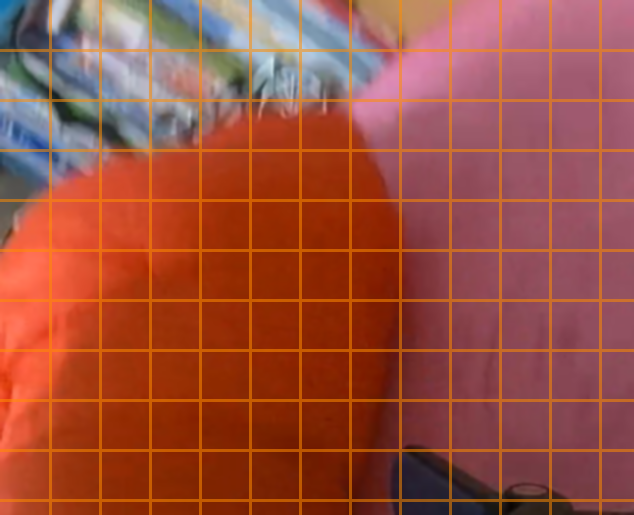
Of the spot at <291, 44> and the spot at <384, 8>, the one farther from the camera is the spot at <291, 44>.
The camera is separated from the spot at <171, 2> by forty-eight centimetres.
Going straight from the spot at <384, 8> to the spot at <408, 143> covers eleven centimetres.
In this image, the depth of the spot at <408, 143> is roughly thirty-four centimetres.
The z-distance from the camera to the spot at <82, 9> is forty-seven centimetres.
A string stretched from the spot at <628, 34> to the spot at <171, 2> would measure thirty-six centimetres.
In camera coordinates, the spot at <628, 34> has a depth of twenty-two centimetres.
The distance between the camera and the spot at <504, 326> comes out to twenty centimetres.
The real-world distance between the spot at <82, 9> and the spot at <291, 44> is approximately seventeen centimetres.
